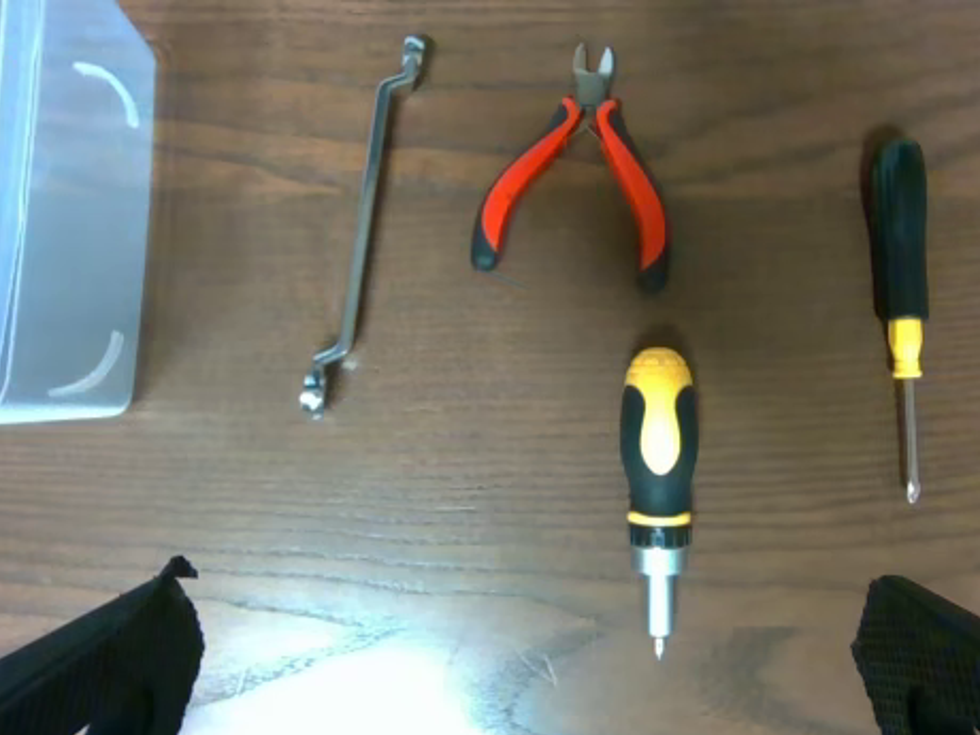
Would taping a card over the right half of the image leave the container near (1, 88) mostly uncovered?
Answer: yes
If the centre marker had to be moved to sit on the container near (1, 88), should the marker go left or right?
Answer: left
